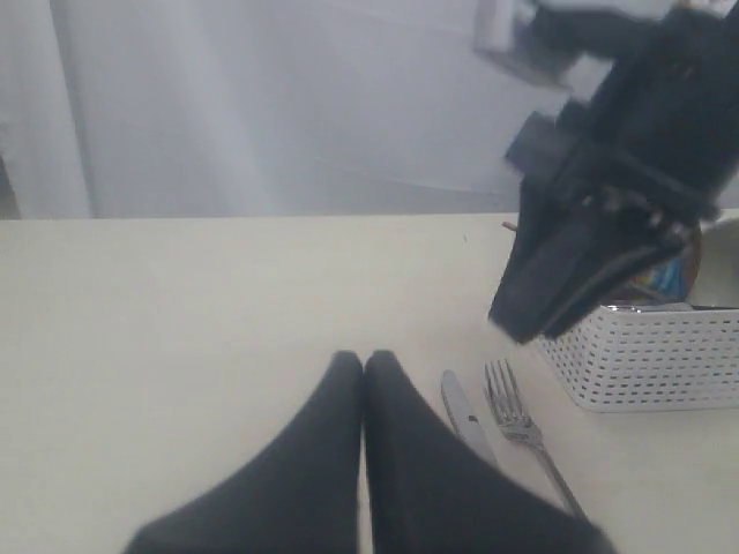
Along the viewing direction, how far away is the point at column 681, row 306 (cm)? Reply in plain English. Relative to the camera, the point at column 681, row 306 sits at a depth of 38.5 cm.
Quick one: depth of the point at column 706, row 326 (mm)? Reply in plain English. Relative to the camera, the point at column 706, row 326 sits at a depth of 383 mm.
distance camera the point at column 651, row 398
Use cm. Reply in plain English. Relative to the camera, the point at column 651, row 398 sits at a depth of 41.3 cm.
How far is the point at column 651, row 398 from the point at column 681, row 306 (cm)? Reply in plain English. The distance separating the point at column 651, row 398 and the point at column 681, row 306 is roughly 7.5 cm.
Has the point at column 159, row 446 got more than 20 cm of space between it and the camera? Yes.
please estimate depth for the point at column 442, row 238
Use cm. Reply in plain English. Measured from the camera, the point at column 442, row 238 is 66.0 cm away.
